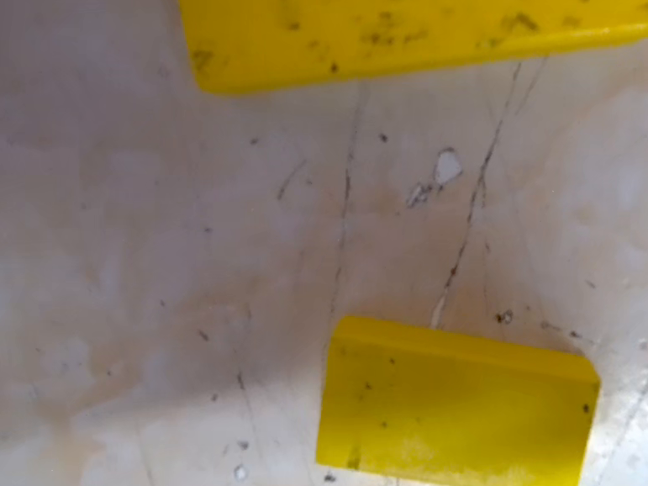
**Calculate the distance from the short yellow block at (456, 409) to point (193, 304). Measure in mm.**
67

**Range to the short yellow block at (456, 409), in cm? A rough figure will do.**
12

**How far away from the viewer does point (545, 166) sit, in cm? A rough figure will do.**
12

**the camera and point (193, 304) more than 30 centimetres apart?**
No

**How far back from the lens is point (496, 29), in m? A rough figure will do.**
0.11

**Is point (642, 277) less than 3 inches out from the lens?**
No

